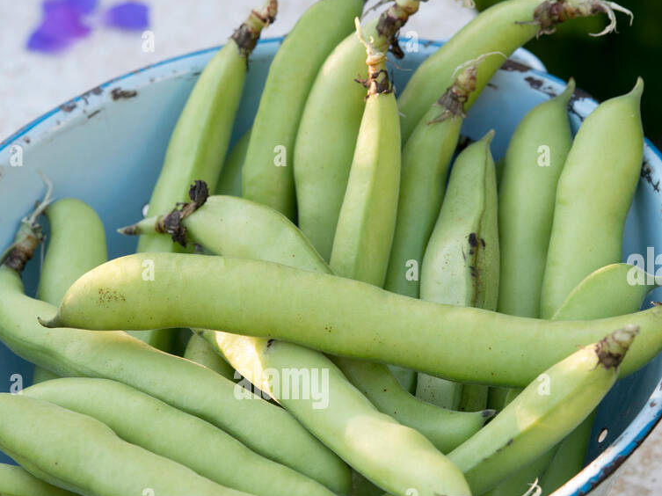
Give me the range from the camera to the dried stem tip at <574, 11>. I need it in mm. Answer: 614 mm
